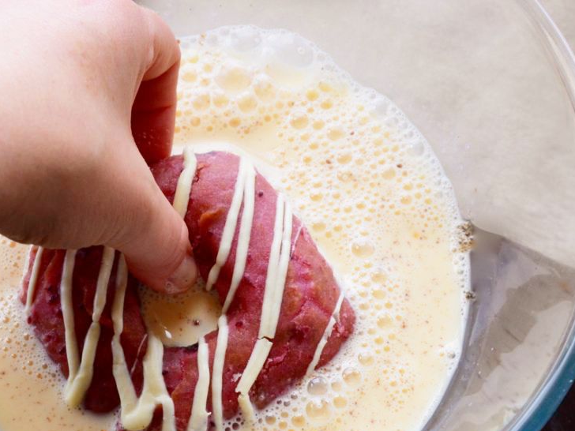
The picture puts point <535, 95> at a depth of 0.347 m.
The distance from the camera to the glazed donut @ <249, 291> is 0.321 m.
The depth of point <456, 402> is 0.329 m.
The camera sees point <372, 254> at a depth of 0.350 m.
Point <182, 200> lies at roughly 0.323 m from the camera.
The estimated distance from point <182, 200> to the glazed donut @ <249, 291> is 0.032 m.
